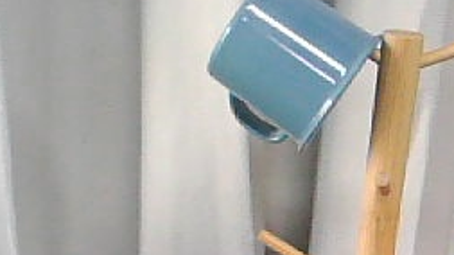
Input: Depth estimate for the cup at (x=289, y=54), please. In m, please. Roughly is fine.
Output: 0.44m
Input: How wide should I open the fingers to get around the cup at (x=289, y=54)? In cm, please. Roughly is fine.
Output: 7cm
